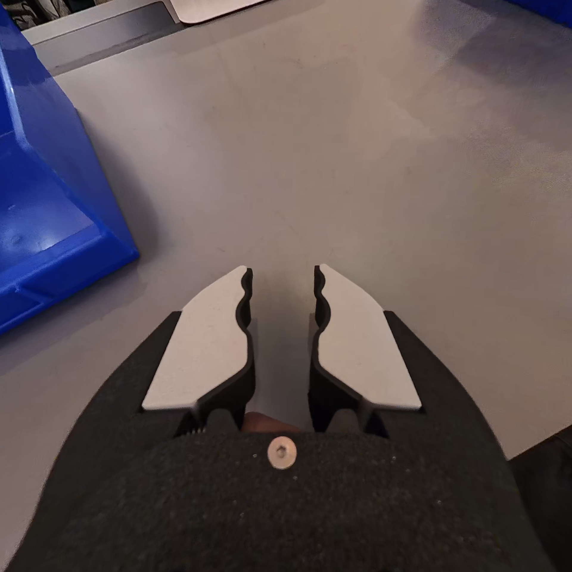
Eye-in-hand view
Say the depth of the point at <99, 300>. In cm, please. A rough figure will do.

19 centimeters

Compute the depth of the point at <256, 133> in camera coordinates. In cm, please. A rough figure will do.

25 centimeters

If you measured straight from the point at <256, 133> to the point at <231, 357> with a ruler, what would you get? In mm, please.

252 millimeters

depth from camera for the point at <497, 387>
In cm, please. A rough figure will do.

14 centimeters

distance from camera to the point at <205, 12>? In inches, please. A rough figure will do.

14 inches

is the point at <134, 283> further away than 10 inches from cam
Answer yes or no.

No

